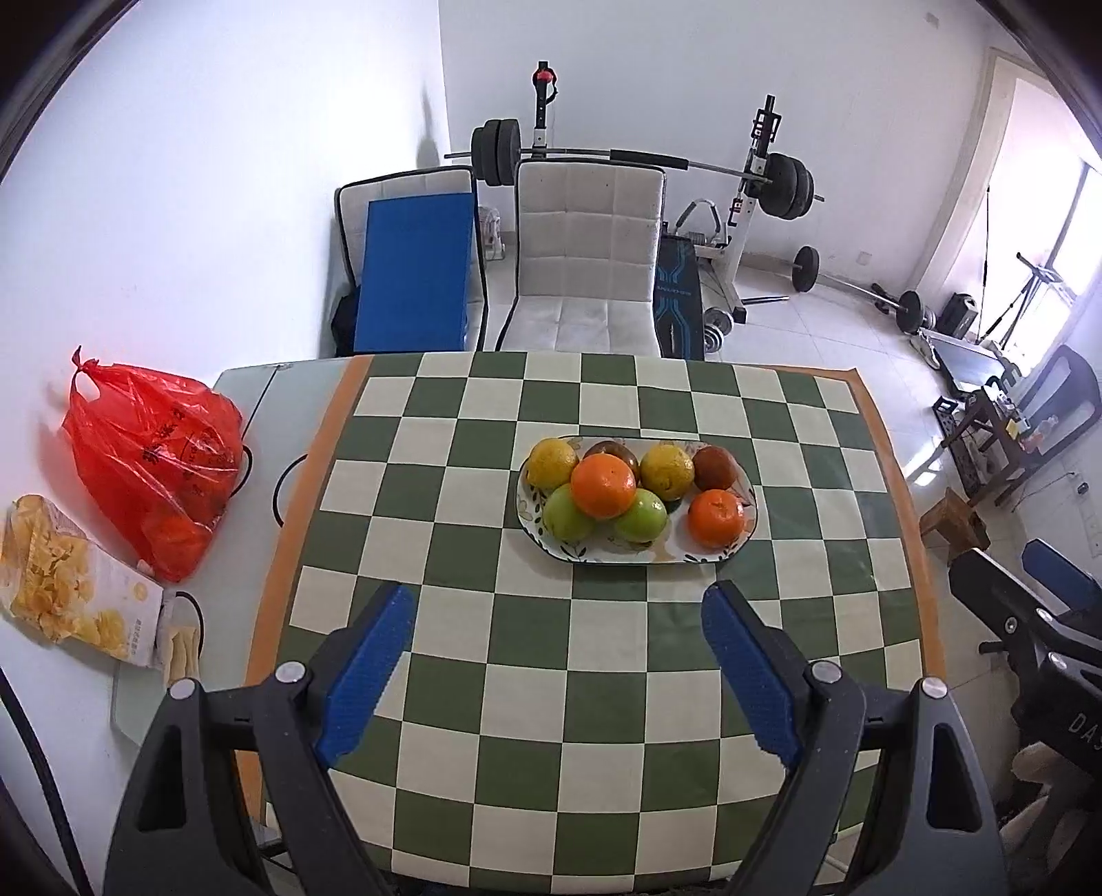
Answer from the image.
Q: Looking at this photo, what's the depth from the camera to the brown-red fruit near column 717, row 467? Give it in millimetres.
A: I'd say 426 millimetres.
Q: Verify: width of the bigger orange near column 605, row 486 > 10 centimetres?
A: no
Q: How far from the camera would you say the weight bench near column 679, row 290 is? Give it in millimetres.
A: It's 1575 millimetres away.
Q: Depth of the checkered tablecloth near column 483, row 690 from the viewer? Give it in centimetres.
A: About 35.7 centimetres.
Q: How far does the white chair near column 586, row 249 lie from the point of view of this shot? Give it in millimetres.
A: About 1023 millimetres.
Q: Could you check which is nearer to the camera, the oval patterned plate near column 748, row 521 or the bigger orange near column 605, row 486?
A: The bigger orange is closest.
